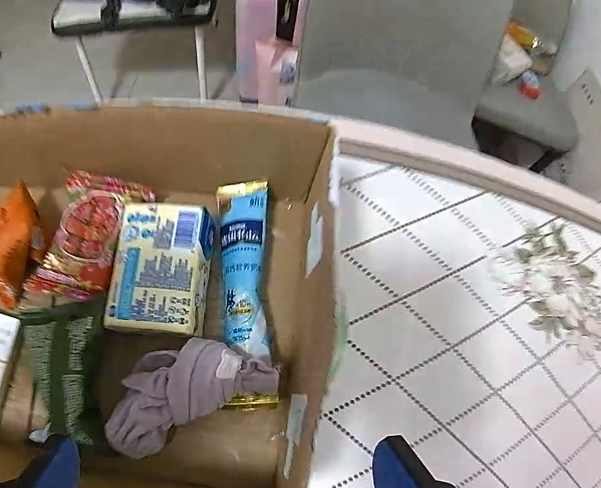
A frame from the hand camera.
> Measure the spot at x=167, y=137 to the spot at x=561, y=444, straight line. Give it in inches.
Just about 17.7 inches.
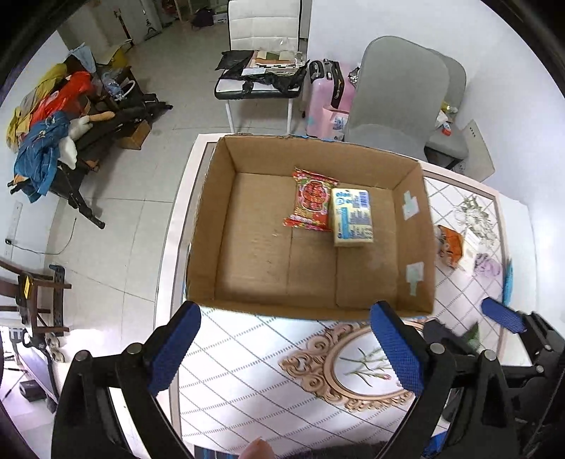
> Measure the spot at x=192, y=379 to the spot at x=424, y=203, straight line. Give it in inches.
Just about 19.8 inches.
